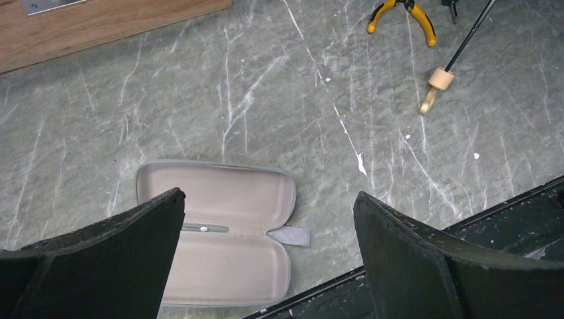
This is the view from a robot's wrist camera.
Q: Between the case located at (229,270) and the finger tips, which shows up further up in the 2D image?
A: the finger tips
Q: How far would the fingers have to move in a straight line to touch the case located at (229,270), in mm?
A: 226 mm
